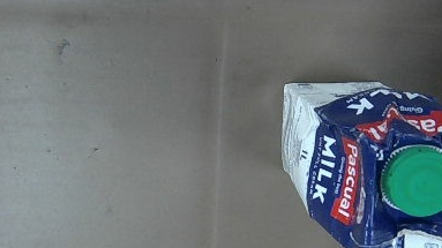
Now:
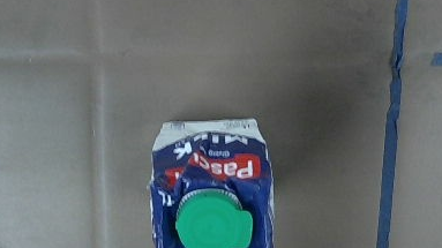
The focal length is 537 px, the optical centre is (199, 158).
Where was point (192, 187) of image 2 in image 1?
[402, 142]
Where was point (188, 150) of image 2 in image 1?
[368, 106]
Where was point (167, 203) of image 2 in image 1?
[379, 158]
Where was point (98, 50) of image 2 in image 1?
[224, 4]
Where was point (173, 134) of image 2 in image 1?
[310, 93]
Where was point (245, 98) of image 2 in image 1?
[372, 60]
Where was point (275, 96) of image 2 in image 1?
[403, 59]
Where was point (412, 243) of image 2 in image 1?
out of view
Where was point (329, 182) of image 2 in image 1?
out of view
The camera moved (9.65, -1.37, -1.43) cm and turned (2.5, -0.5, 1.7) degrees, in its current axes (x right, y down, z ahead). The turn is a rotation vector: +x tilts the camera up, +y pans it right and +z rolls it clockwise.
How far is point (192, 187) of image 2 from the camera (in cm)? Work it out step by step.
Same point in image 1: (402, 142)
Lens distortion: small
Corrected for the turn = (402, 142) rotated by (-2.5, 0.5, -1.7) degrees = (407, 159)
Shift in x = 407 − 192 = 215 px
Pixels from centre = 407 − 199 = 208 px
Depth = (focal length × move right − pixels from centre × move ahead) / shift = (537 × 9.65 − 208 × (-1.43)) / 215 = (5182.05 − (-297.44)) / 215 = 5479.49 / 215 = 25.5 cm
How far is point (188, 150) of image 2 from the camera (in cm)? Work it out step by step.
Same point in image 1: (368, 106)
Lens distortion: small
Corrected for the turn = (368, 106) rotated by (-2.5, 0.5, -1.7) degrees = (371, 124)
Shift in x = 371 − 188 = 183 px
Pixels from centre = 371 − 199 = 172 px
Depth = (focal length × move right − pixels from centre × move ahead) / shift = (537 × 9.65 − 172 × (-1.43)) / 183 = (5182.05 − (-245.96)) / 183 = 5428.01 / 183 = 29.7 cm
